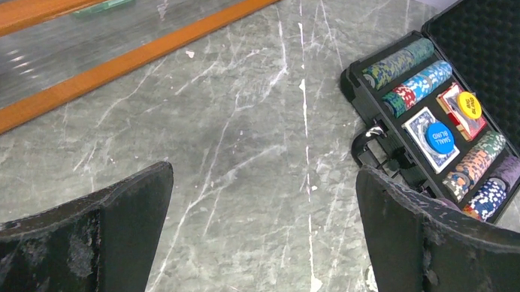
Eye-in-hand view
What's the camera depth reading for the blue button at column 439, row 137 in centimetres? 48.6
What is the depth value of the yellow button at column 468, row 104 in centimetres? 54.0
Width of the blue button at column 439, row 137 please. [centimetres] 5.1
